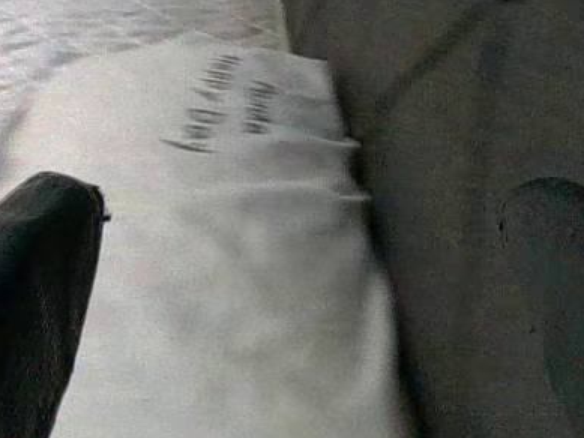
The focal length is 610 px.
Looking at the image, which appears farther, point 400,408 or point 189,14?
point 189,14

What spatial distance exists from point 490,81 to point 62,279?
239 millimetres

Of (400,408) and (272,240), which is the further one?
(272,240)

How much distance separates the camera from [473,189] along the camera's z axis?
0.291 meters

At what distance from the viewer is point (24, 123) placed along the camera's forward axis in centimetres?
49.5

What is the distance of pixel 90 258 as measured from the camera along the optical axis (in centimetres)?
9.6

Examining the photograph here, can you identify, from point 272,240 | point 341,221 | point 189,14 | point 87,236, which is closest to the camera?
point 87,236

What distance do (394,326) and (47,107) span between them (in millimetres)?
334

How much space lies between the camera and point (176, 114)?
441mm

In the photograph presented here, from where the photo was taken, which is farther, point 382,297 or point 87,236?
point 382,297

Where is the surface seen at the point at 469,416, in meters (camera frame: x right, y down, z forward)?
(0.079, 0.088, 0.290)

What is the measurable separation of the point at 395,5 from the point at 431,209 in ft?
0.523

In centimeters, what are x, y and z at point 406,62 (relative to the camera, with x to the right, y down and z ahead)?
(7.3, -10.1, 38.9)

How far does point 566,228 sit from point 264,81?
44.1 cm

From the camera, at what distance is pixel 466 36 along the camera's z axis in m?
0.301

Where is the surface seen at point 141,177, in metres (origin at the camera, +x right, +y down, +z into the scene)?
(-0.096, -0.026, 0.386)

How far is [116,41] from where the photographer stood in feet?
2.855

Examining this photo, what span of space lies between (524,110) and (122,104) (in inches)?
12.12

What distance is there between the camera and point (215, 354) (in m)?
0.306

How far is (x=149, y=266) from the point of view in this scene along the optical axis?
0.336 m

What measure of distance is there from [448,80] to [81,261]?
0.889 feet

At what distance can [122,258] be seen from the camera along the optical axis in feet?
1.110

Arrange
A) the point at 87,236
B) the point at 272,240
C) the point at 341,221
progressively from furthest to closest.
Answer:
1. the point at 341,221
2. the point at 272,240
3. the point at 87,236
